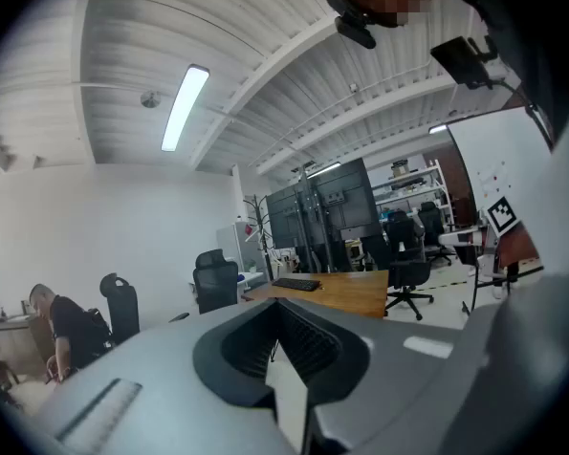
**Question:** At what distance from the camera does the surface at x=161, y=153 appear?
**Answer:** 176.9 cm.

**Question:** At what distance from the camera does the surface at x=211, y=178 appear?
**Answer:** 264.6 cm.

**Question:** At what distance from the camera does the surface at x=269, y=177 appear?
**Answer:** 372.3 cm.

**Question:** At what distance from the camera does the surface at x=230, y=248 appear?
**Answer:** 216.7 cm.

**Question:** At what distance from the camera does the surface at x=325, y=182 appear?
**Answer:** 133.8 cm.

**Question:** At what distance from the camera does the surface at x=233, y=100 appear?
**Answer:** 132.6 cm.

